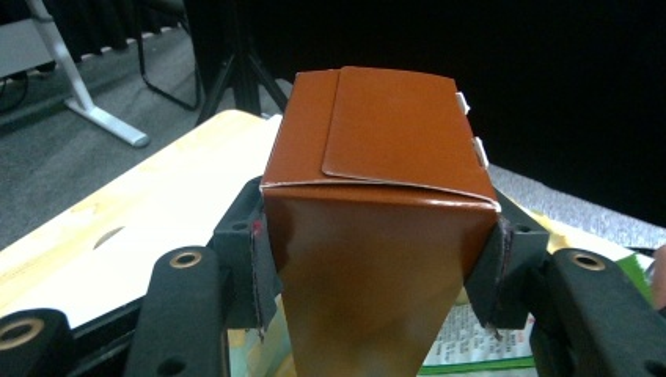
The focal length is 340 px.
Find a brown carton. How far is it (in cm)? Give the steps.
Location: (380, 198)
Edge pixels: (269, 222), (495, 222)
Size in the image = 495 - 269 = 226 px
True size: about 5.3 cm
Depth = focal length * true size / size in the image = 340 * 5.3 / 226 = 8.0 cm
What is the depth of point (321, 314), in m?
0.10
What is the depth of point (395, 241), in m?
0.08
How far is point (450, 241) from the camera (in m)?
0.08
